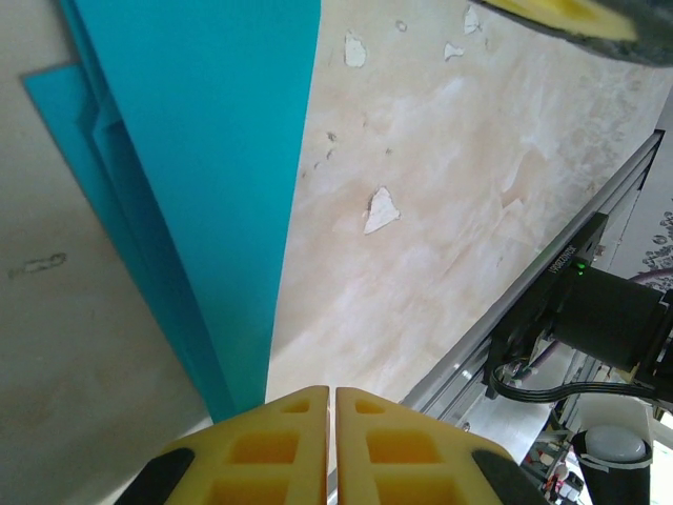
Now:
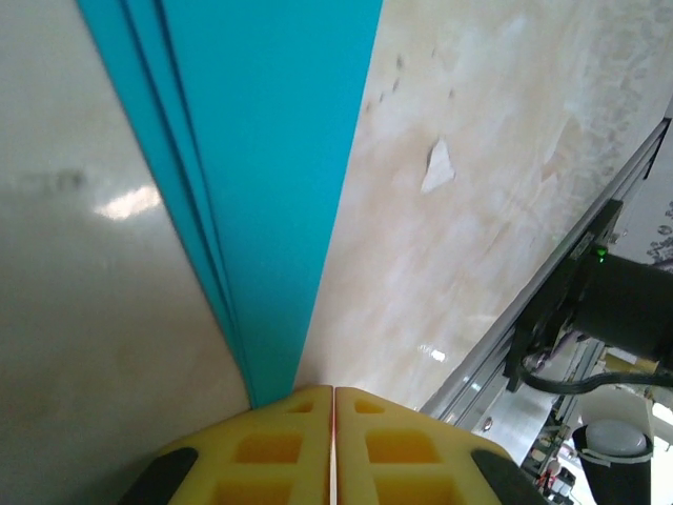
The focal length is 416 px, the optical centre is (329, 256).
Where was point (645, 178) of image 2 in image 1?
[639, 188]
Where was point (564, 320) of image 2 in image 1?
[541, 330]
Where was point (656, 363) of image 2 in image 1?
[630, 373]
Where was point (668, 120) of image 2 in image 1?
[661, 131]
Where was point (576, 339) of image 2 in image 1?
[560, 347]
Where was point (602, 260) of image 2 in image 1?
[581, 273]
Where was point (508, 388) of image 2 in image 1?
[487, 395]
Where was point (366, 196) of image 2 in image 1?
[308, 242]
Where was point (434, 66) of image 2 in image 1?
[367, 133]
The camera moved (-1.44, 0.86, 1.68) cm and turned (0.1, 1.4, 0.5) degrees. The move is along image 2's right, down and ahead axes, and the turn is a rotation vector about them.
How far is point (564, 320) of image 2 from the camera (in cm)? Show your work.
Match in image 1: (541, 330)
Lens distortion: small
With the camera's turn undone = (541, 330) rotated by (-0.1, -1.4, -0.5) degrees = (529, 328)
Disparity in x = 529 - 564 = -35 px
Pixels from centre = 529 - 329 = 200 px
Depth = (focal length · move right - pixels from centre · move ahead) / disparity = (416 · (-1.44) - 200 · 1.68) / (-35) = (-599.04 - 336) / (-35) = -935.04 / (-35) = 26.7 cm
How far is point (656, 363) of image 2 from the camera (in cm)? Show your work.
Match in image 1: (630, 373)
Lens distortion: small
With the camera's turn undone = (630, 373) rotated by (-0.1, -1.4, -0.5) degrees = (616, 369)
Disparity in x = 616 - 656 = -40 px
Pixels from centre = 616 - 329 = 287 px
Depth = (focal length · move right - pixels from centre · move ahead) / disparity = (416 · (-1.44) - 287 · 1.68) / (-40) = (-599.04 - 482.16) / (-40) = -1081.2 / (-40) = 27.0 cm
